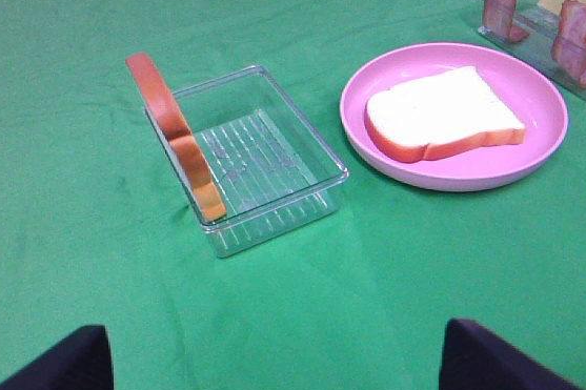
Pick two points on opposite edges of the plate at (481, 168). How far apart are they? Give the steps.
Real span ≈ 20.6 cm
Opposite edges: (341, 116), (567, 116)
Span in pixels = 567 − 341 = 226 px
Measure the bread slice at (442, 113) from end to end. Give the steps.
Real span ≈ 13.6 cm
Opposite edges: (366, 129), (503, 102)
Span in pixels = √((503 − 366)² + (129 − 102)²) = 140 px
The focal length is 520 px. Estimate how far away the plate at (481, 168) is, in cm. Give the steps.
Distance from the camera = focal length × real span ÷ span in pixels = 520 × 20.6 ÷ 226 = 47.4 cm
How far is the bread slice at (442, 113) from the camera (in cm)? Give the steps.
Distance from the camera = focal length × real span ÷ span in pixels = 520 × 13.6 ÷ 140 = 50.5 cm
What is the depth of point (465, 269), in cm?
42.0
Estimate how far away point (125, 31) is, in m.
0.71
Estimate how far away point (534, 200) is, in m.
0.46
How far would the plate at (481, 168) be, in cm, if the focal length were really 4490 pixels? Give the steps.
Distance from the camera = focal length × real span ÷ span in pixels = 4490 × 20.6 ÷ 226 = 409.3 cm
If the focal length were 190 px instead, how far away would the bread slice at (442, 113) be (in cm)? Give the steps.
Distance from the camera = focal length × real span ÷ span in pixels = 190 × 13.6 ÷ 140 = 18.5 cm
